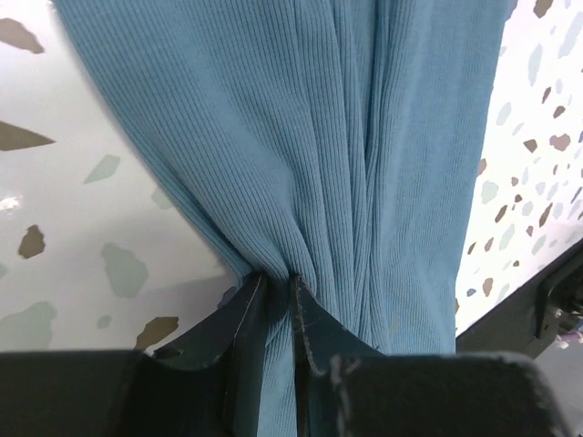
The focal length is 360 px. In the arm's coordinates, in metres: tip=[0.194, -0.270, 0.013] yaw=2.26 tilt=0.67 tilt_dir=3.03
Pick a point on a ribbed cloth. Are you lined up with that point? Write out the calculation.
Ribbed cloth: at (311, 129)
Where the gripper would land if it went straight down: (276, 279)
Offset right in the image ≈ 0.017 m
Offset up in the image ≈ 0.060 m
Image right, in the arm's axes = (cos(yaw), sin(yaw)) = (cos(2.26), sin(2.26)) = (-0.636, 0.772)
Image up, in the arm's axes = (-sin(yaw), cos(yaw)) = (-0.772, -0.636)
Move = offset right * image right + offset up * image up = 0.017 * (-0.636, 0.772) + 0.060 * (-0.772, -0.636) = (-0.057, -0.025) m
Target = tip + move = (0.194, -0.270) + (-0.057, -0.025) = (0.137, -0.295) m
Length of the move = sqrt((-0.057)^2 + (-0.025)^2) = 0.062 m
Lined up (within 0.02 m)? 0.062 >= 0.02, so no
